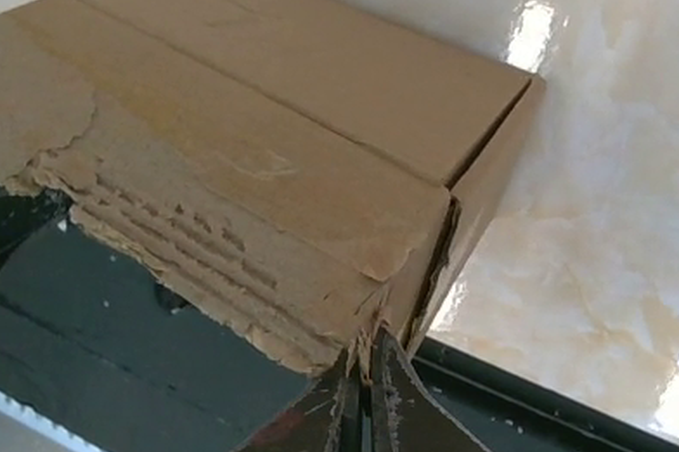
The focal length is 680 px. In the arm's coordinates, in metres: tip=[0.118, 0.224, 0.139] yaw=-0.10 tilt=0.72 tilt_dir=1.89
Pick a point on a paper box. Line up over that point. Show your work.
Paper box: pixel (265, 146)
Where the gripper would land: (484, 237)
Gap right in the image ~ -0.022 m
Gap up in the image ~ 0.043 m
Image right, in the arm's axes = (cos(yaw), sin(yaw)) = (cos(-0.10), sin(-0.10)) = (0.995, -0.100)
Image up, in the arm's axes = (-sin(yaw), cos(yaw)) = (0.100, 0.995)
Move = gap right * image right + gap up * image up = -0.022 * (0.995, -0.100) + 0.043 * (0.100, 0.995) = (-0.018, 0.045) m
Target = tip + move = (0.118, 0.224) + (-0.018, 0.045) = (0.100, 0.269) m
Length of the move = sqrt((-0.018)**2 + 0.045**2) = 0.048 m
Already lined up (within 0.02 m)? 0.048 >= 0.02, so no
